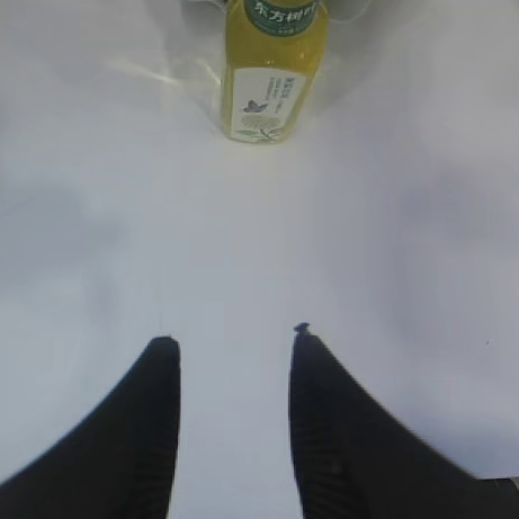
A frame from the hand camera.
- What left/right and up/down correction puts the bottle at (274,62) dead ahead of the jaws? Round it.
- 3 centimeters to the right, 5 centimeters up
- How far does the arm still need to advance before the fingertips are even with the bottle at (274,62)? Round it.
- 24 centimeters
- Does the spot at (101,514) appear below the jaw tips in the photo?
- yes
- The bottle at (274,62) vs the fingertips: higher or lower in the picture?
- higher
